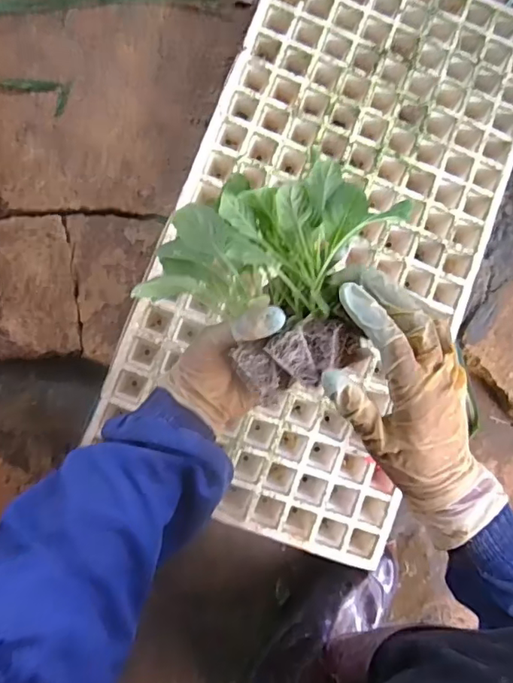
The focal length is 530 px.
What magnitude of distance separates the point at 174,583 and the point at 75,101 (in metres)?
0.560

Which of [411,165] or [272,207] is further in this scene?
[411,165]

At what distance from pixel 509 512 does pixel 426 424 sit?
98 mm

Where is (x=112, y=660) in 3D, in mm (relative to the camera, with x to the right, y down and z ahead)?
(-88, 196, 355)

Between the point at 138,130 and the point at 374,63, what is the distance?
0.918ft

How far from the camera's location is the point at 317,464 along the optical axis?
1.892 feet

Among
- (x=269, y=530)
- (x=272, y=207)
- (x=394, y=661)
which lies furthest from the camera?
(x=269, y=530)

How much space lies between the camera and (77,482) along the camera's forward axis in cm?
38.2

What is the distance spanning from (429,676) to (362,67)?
1.882ft

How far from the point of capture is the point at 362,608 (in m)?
0.608

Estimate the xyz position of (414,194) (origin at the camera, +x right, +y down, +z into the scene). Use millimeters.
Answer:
(176, -164, 573)

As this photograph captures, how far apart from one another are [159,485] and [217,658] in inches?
13.68

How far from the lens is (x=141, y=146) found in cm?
59.4

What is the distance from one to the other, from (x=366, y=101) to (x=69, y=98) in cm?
33.6

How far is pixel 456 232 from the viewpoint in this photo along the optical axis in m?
0.606

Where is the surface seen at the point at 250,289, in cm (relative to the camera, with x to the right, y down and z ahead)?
(-0.3, -3.9, 39.3)

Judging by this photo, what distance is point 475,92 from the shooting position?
0.589 m

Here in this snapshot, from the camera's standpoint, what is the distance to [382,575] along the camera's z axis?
0.620m

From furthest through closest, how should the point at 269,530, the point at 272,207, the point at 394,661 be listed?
the point at 269,530
the point at 272,207
the point at 394,661

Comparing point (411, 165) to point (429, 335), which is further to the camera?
point (411, 165)

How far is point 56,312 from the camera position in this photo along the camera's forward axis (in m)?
0.593

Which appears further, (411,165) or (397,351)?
(411,165)

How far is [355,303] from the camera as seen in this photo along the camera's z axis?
1.178 feet
